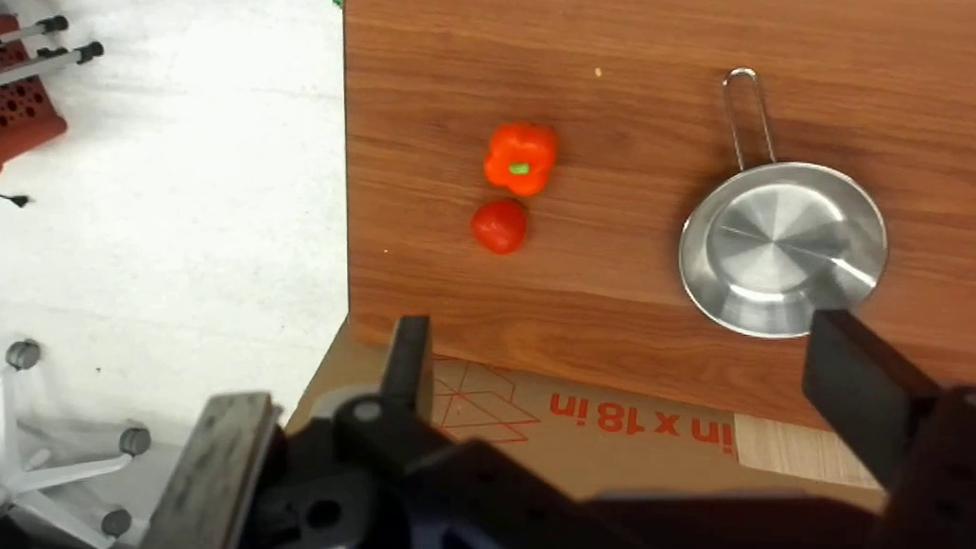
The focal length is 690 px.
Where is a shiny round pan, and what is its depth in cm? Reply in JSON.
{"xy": [777, 244], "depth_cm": 50.3}
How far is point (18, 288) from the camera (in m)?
1.746
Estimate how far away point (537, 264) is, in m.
0.561
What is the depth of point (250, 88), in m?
1.335
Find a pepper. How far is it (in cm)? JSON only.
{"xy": [521, 155], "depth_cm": 45.6}
